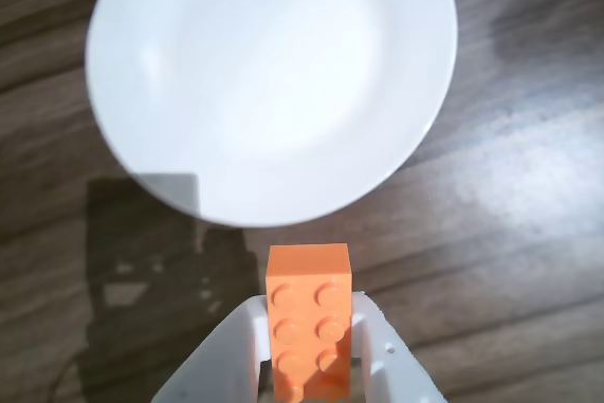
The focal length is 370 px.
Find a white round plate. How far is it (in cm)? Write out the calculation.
Position in the image: (271, 55)
Opposite edges: (86, 61), (455, 61)
Span in the image = 455 - 86 = 369 px
True span ~ 18.8 cm
Distance = focal length * true span / span in the image = 370 * 18.8 / 369 = 18.9 cm
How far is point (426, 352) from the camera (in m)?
0.174
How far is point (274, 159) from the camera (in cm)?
18.3
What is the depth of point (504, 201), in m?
0.180
